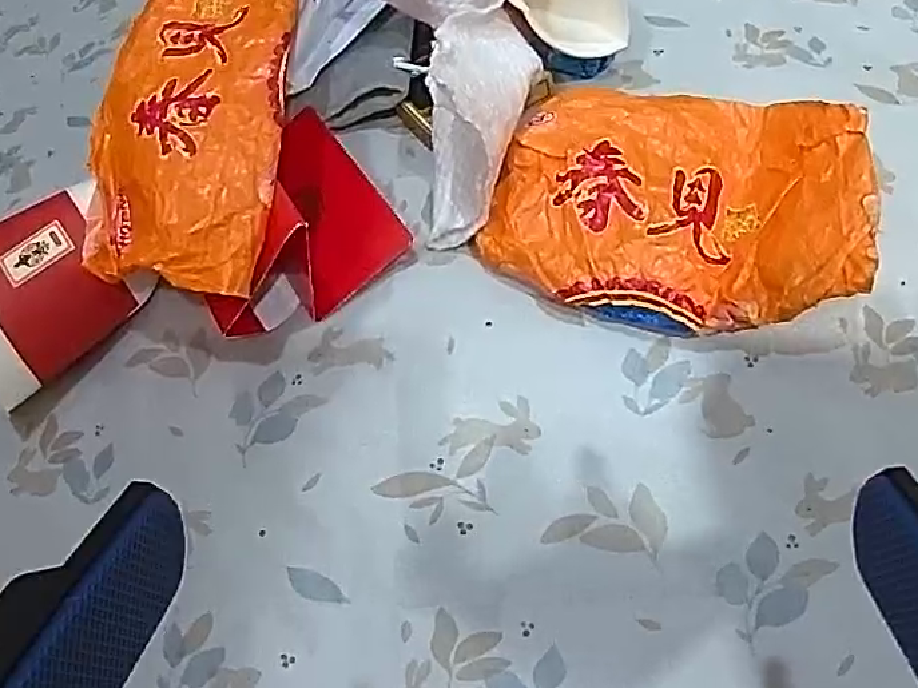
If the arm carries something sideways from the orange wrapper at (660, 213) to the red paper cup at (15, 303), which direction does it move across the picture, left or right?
left
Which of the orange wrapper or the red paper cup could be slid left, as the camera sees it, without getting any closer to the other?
the red paper cup
